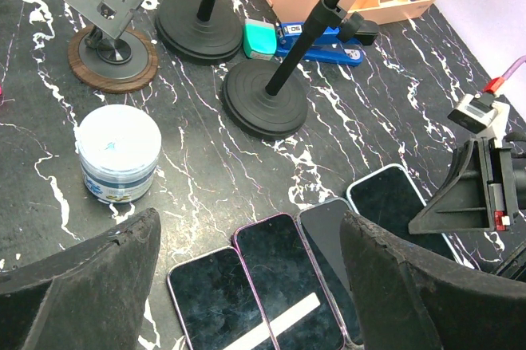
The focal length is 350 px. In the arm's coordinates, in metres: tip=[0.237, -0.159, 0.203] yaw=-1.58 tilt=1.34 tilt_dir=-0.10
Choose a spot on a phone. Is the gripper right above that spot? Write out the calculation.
Phone: pixel (297, 309)
Spot straight below the gripper: (176, 278)
Gap right in the picture ≈ 0.118 m
Gap up in the picture ≈ -0.023 m
Picture right, in the arm's axes = (cos(yaw), sin(yaw)) = (cos(-1.58), sin(-1.58)) = (-0.009, -1.000)
Picture up, in the arm's axes = (-sin(yaw), cos(yaw)) = (1.000, -0.009)
Move = gap right × picture right + gap up × picture up = 0.118 × (-0.009, -1.000) + (-0.023) × (1.000, -0.009) = (-0.024, -0.118) m
Target = tip + move = (0.237, -0.159) + (-0.024, -0.118) = (0.213, -0.277) m
Length of the move = √((-0.024)² + (-0.118)²) = 0.120 m
Lined up (within 0.02 m)? 0.120 ≥ 0.02, so no
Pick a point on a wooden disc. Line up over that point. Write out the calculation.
Wooden disc: pixel (113, 86)
Spot straight below the gripper: (176, 278)
Gap right in the picture ≈ -0.085 m
Gap up in the picture ≈ 0.192 m
Picture right, in the arm's axes = (cos(yaw), sin(yaw)) = (cos(-1.58), sin(-1.58)) = (-0.009, -1.000)
Picture up, in the arm's axes = (-sin(yaw), cos(yaw)) = (1.000, -0.009)
Move = gap right × picture right + gap up × picture up = -0.085 × (-0.009, -1.000) + 0.192 × (1.000, -0.009) = (0.193, 0.083) m
Target = tip + move = (0.237, -0.159) + (0.193, 0.083) = (0.430, -0.076) m
Length of the move = √(0.193² + 0.083²) = 0.210 m
Lined up before moving (within 0.02 m)? 0.210 ≥ 0.02, so no
